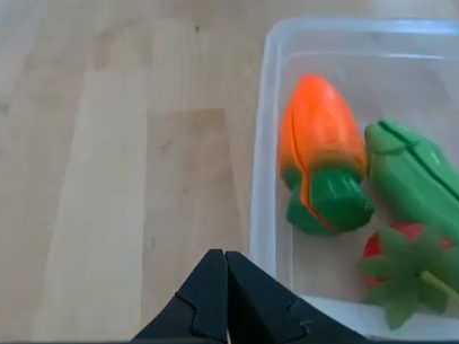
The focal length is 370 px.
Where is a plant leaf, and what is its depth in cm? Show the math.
Location: (400, 308)
Edge pixels: (387, 322), (414, 295)
Size in the image = √((414 - 387)² + (322 - 295)²) = 38 px
True size ≈ 1.5 cm
Distance from the camera = focal length × true size / size in the image = 370 × 1.5 / 38 = 14.6 cm
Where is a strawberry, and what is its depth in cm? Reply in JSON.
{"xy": [413, 265], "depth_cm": 13.6}
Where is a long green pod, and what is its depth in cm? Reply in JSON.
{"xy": [433, 196], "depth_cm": 14.5}
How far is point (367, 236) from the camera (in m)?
0.17
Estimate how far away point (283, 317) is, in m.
0.07
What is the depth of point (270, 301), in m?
0.07
